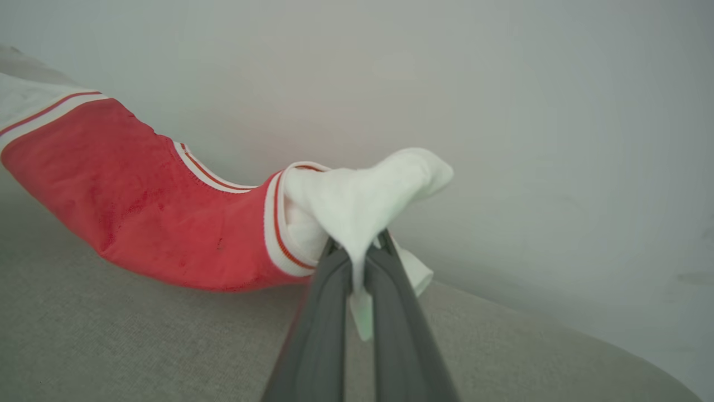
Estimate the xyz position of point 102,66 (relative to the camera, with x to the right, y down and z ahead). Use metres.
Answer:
(-0.402, -0.208, 0.412)

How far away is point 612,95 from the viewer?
0.856ft

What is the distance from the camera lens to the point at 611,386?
0.254m

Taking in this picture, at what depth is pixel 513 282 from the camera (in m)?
0.434

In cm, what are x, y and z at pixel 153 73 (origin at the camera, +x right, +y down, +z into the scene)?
(-30.0, -18.4, 39.4)

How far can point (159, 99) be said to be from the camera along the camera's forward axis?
1.374ft

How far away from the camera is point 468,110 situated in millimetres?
307

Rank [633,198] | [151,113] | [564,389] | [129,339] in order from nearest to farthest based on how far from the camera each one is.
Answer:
[129,339] < [564,389] < [633,198] < [151,113]

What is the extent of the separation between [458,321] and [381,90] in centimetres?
26.9

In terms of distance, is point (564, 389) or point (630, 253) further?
point (630, 253)

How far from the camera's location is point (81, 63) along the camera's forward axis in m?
0.421

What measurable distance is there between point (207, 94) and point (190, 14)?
0.100 metres

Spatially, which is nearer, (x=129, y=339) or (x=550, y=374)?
(x=129, y=339)

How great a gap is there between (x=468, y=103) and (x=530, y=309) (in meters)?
0.379

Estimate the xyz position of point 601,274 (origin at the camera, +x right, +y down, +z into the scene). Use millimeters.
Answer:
(359, 113, 380)

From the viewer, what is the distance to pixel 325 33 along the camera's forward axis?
0.302 m

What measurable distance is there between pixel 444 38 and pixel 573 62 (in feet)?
0.417

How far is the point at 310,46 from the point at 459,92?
0.178 metres

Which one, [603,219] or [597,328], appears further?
[597,328]

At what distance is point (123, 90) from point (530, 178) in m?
0.622

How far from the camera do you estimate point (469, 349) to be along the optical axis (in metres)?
0.252

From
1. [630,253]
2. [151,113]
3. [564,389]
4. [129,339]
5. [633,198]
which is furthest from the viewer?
[151,113]

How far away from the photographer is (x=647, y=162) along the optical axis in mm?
283
